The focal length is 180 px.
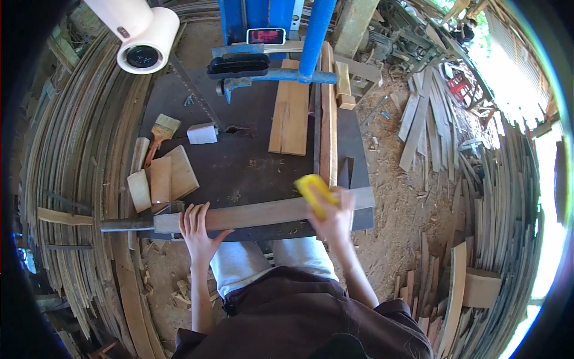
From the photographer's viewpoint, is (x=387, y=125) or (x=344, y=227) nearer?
(x=344, y=227)

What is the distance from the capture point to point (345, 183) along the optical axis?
52.1 centimetres

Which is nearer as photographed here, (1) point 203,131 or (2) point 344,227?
(2) point 344,227

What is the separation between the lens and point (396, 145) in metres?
1.51

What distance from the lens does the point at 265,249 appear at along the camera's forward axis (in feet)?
2.29

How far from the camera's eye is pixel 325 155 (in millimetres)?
490

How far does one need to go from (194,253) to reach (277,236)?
23.1 centimetres

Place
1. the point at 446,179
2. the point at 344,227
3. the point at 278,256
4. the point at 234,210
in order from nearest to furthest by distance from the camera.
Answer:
1. the point at 344,227
2. the point at 234,210
3. the point at 278,256
4. the point at 446,179

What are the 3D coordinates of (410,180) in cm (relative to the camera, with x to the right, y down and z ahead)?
(111.6, -1.5, 143.4)

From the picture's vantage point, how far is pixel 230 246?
47.9 cm

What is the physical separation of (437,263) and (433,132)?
1411mm

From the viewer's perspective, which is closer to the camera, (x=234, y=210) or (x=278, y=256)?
(x=234, y=210)

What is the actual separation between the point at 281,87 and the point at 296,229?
0.45 m

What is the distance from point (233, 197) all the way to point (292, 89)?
1.292 feet

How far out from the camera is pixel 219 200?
48.2cm

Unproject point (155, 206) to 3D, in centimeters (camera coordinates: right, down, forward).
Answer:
(-38.9, 7.1, 42.4)

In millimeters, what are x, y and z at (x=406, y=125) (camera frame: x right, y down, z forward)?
(1172, -572, 1500)

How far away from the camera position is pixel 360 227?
19.77 inches

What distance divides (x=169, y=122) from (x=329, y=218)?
55.4 cm

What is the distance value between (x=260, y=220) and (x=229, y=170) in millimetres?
177

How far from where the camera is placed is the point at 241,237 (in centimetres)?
48.6

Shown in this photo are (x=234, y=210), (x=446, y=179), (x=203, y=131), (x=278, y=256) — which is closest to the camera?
(x=234, y=210)

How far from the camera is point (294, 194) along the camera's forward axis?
508 mm
